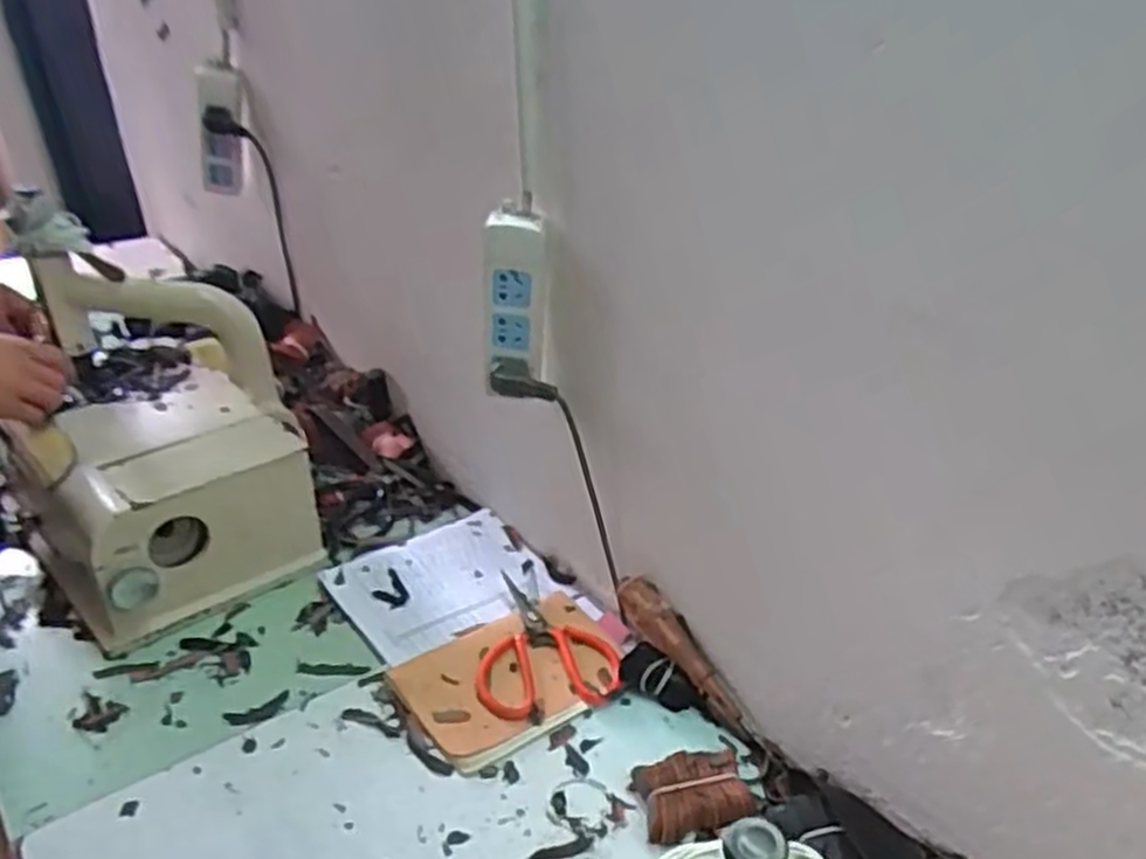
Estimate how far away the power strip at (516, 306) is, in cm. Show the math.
Opposite edges: (514, 207), (518, 381)
Physical span ≈ 15.6 cm
Apparent span = √((518 - 514)² + (381 - 207)²) = 174 px
Focal length ≈ 940 px
Depth = focal length × physical span / apparent span = 940 × 15.6 / 174 = 84.3 cm
